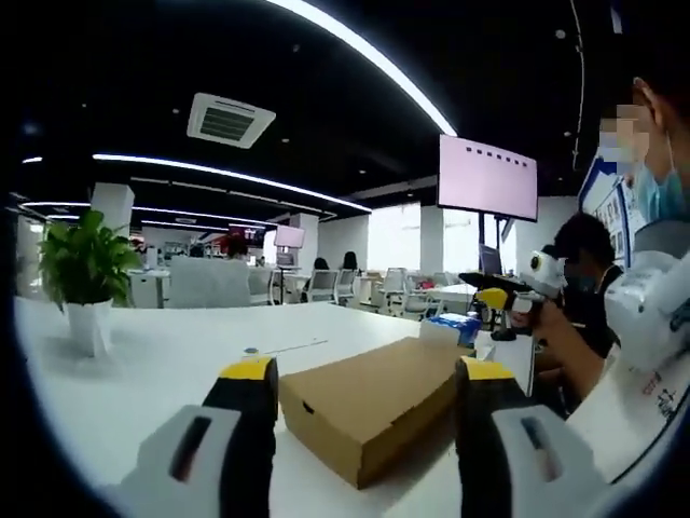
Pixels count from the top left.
### i need the depth for the spot at (194, 167)
Measure in cm. Reply in plain English.
Estimated at 280 cm.

### i need the depth for the spot at (190, 360)
Measure in cm. Reply in plain English.
Estimated at 38 cm.

### i need the depth for the spot at (375, 384)
Measure in cm. Reply in plain English.
Estimated at 25 cm.

### i need the depth for the spot at (325, 286)
Measure in cm. Reply in plain English.
Estimated at 331 cm.

### i need the depth for the spot at (367, 285)
Measure in cm. Reply in plain English.
Estimated at 463 cm.

### i need the depth for the spot at (375, 433)
Measure in cm. Reply in plain English.
Estimated at 15 cm.

